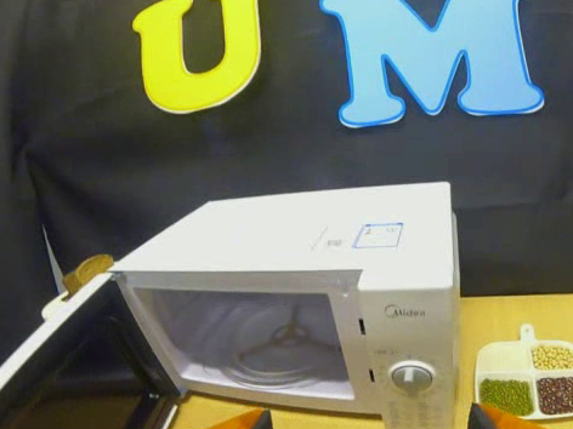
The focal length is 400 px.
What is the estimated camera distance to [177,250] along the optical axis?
1.566 feet

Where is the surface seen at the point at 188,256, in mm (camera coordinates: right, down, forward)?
(-118, 54, 451)

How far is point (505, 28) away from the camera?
48.3 centimetres

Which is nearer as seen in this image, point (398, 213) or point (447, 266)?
point (447, 266)

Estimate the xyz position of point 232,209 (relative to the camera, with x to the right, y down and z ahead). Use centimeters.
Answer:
(-8.9, -1.1, 63.1)

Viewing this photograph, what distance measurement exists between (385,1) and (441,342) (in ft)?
1.927

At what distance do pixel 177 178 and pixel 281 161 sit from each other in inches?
8.97

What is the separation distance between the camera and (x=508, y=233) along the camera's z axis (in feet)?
1.884

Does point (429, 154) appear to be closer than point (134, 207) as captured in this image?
Yes

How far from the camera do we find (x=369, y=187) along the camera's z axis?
0.642 m

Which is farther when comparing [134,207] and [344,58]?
[134,207]

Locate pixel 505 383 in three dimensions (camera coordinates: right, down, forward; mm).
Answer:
(281, 254, 406)

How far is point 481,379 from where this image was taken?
0.426 meters

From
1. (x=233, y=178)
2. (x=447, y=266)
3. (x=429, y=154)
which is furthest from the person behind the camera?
(x=233, y=178)

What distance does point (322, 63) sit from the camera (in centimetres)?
61.0

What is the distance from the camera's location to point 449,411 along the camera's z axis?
0.333m

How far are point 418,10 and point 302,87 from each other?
24.6cm

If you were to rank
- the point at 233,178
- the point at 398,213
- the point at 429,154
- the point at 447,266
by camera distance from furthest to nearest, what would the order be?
the point at 233,178, the point at 429,154, the point at 398,213, the point at 447,266

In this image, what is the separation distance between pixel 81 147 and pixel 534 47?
35.87 inches

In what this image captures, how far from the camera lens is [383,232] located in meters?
0.419

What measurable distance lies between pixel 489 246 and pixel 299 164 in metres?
0.369

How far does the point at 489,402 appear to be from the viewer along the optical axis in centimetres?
38.5

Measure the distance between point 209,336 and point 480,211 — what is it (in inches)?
19.90
